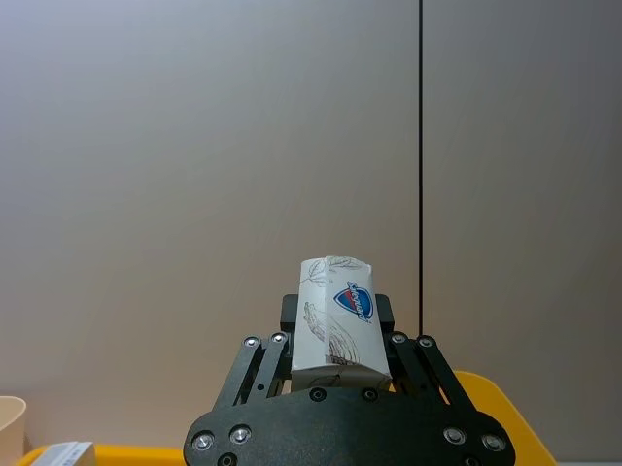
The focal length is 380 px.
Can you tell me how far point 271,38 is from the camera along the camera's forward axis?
0.42 metres

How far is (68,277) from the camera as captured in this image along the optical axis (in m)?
0.44

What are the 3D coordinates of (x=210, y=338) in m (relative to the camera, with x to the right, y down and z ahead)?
(-0.118, 0.122, 0.441)

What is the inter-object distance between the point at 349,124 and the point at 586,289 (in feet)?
1.06

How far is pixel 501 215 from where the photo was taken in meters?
0.42

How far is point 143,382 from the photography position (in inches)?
17.64

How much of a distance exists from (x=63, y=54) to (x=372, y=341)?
0.48 m

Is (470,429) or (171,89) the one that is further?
(171,89)

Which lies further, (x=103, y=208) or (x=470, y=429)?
(x=103, y=208)

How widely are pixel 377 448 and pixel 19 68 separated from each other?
0.54m

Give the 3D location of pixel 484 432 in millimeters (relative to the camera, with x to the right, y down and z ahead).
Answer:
(51, 59, 111)

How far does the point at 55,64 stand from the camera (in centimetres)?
42.6

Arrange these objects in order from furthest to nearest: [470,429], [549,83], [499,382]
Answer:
[499,382]
[549,83]
[470,429]

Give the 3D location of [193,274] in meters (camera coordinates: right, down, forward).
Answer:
(-0.136, 0.047, 0.436)

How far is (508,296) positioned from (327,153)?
0.26 meters

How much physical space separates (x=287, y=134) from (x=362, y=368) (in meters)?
0.33

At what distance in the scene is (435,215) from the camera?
1.391ft

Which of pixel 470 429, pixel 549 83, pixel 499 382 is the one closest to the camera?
pixel 470 429

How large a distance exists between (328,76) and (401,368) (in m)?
0.35

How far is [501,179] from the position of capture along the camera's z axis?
1.370ft

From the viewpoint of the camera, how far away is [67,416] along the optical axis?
45.5 cm

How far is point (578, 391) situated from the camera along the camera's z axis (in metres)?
0.43

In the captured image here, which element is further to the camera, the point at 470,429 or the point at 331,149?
the point at 331,149
